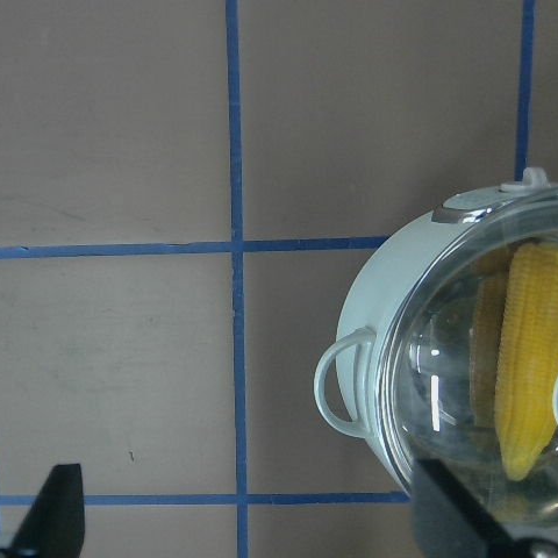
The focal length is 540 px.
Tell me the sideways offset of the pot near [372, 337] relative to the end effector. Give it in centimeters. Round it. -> Should be 10 centimeters to the right.
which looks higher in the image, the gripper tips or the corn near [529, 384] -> In the image, the corn near [529, 384] appears higher than the gripper tips.
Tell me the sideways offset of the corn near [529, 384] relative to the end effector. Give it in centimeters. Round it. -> Should be 22 centimeters to the right.
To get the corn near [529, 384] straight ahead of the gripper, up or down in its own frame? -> Move the gripper down.
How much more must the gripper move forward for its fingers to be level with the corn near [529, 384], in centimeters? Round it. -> The corn near [529, 384] is 22 centimeters ahead.
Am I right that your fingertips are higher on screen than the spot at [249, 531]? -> Yes.
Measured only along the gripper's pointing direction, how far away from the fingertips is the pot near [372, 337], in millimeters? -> Still 194 millimeters.
